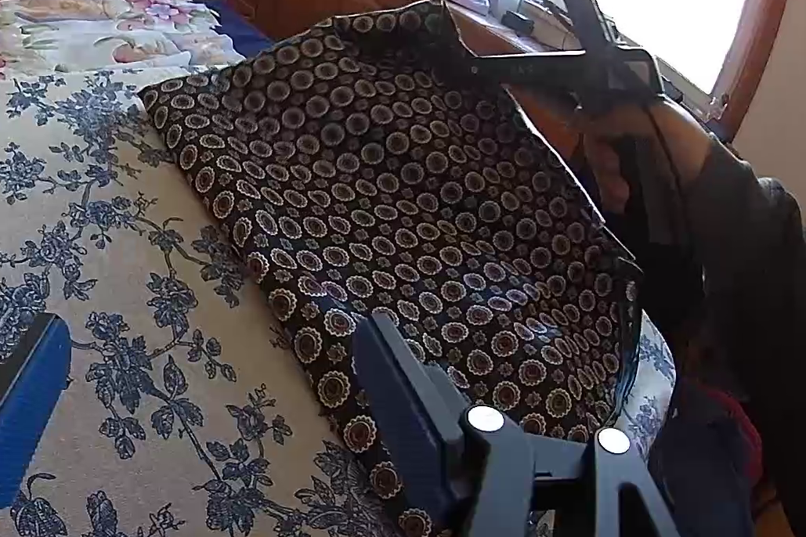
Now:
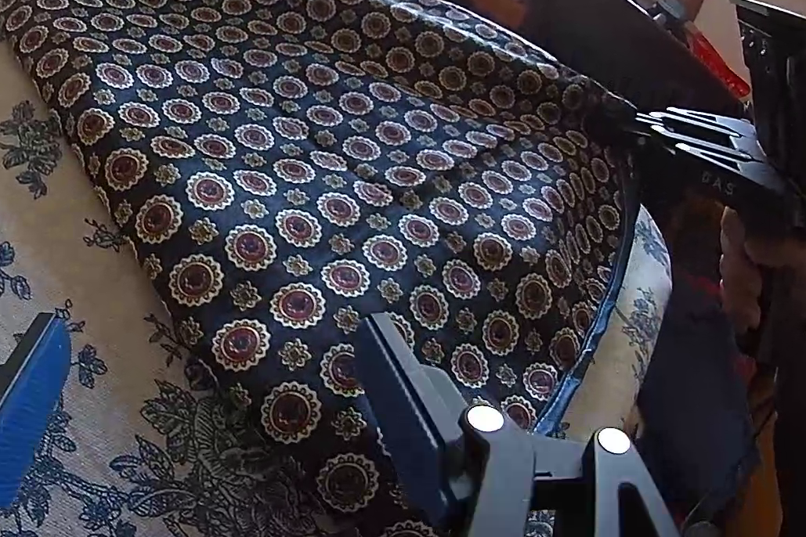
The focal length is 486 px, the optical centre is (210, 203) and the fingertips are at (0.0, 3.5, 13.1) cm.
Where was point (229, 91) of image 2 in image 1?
[340, 247]
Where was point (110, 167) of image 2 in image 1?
[272, 303]
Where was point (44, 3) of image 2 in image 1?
[205, 142]
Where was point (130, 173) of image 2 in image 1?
[285, 309]
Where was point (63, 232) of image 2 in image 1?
[255, 335]
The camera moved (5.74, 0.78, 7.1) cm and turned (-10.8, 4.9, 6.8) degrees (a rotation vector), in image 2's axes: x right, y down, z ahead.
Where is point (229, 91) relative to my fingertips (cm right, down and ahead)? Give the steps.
In image 1: (340, 247)
Lens distortion: too large to triangulate
Depth by eye ≈ 20.2 cm
Right of the camera = (x - centre x) · depth / focal length = (229 - 210) · 20.2 / 486 = 0.8 cm
Down from the camera = (y - centre y) · depth / focal length = (91 - 203) · 20.2 / 486 = -4.7 cm
Offset = (right, down, depth) - fingertips = (0.8, -4.7, 20.2) - (0.0, 3.5, 13.1) = (0.8, -8.2, 7.1) cm
Between the fingers? no
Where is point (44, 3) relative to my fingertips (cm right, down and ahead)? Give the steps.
In image 1: (205, 142)
Lens distortion: too large to triangulate
Depth by eye ≈ 22.1 cm
Right of the camera ≈ -8.4 cm
Down from the camera ≈ -10.1 cm
Offset = (right, down, depth) - fingertips = (-8.4, -10.1, 22.1) - (0.0, 3.5, 13.1) = (-8.4, -13.6, 9.0) cm
Between the fingers? no
